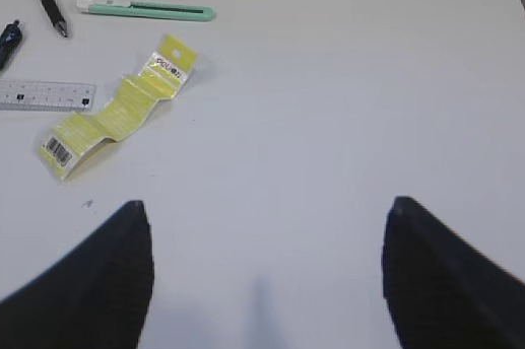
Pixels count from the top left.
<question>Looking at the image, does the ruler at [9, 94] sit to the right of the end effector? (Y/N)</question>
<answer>N</answer>
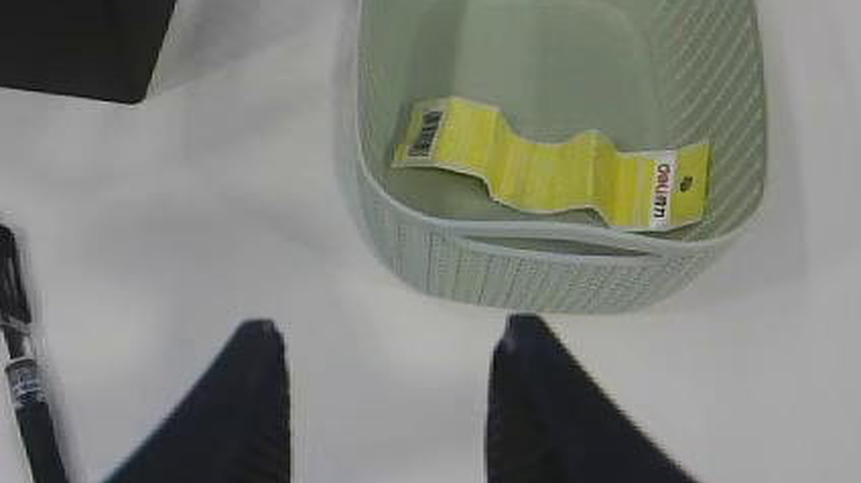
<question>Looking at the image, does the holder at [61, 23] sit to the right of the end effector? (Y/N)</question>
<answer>N</answer>
